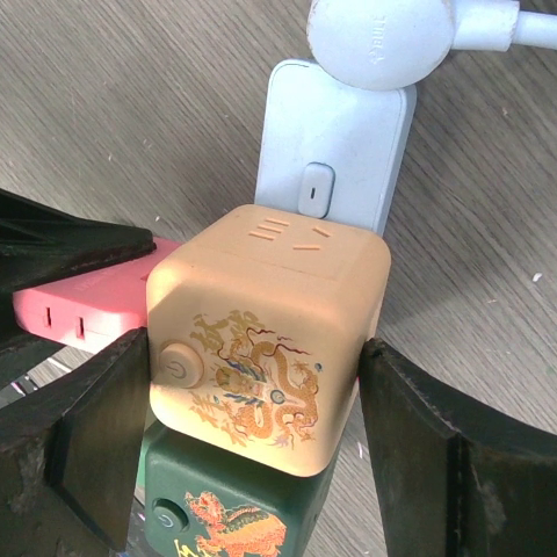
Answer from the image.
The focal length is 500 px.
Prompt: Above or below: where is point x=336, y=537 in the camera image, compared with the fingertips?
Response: below

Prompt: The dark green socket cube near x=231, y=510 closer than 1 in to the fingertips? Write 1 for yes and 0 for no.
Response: 0

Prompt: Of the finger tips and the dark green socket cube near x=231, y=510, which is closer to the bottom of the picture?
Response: the dark green socket cube near x=231, y=510

